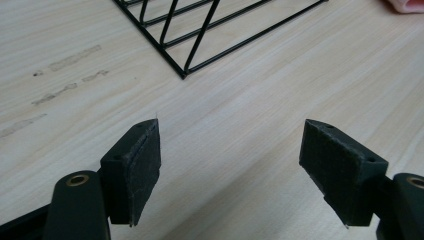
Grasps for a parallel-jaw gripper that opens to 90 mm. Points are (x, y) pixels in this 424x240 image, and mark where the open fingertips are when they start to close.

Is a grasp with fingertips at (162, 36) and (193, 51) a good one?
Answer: No

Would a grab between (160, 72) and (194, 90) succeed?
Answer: No

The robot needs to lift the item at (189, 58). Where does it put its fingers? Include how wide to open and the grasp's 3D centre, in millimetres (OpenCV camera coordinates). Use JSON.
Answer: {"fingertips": [[181, 49], [211, 68]], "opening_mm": 30, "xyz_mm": [-13, -48, 170]}

